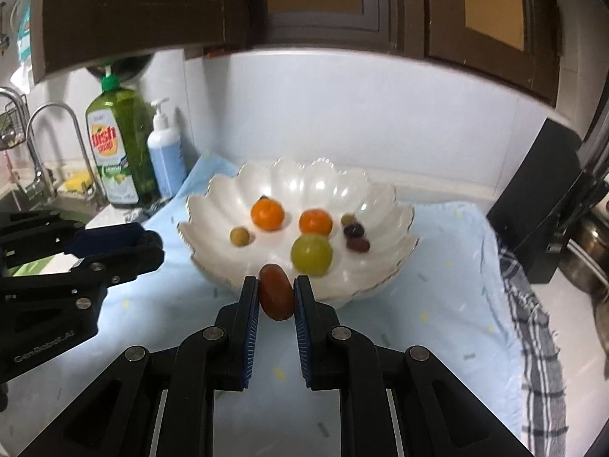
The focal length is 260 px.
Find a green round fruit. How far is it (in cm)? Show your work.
Position in the image: (310, 251)
Opposite edges: (291, 248), (332, 260)
Size in the image = √((332 - 291)² + (260 - 248)²) = 43 px
Actual size ≈ 4.7 cm
Depth = focal length · actual size / size in the image = 260 · 4.7 / 43 = 28.4 cm
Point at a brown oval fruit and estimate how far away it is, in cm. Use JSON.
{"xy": [275, 293], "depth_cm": 11.7}
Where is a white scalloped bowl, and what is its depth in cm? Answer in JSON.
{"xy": [301, 188], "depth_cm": 42.2}
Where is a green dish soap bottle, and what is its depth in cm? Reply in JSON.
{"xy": [118, 117], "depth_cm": 35.1}
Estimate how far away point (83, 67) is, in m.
0.18
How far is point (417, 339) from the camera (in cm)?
21.9
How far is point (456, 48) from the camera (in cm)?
31.2
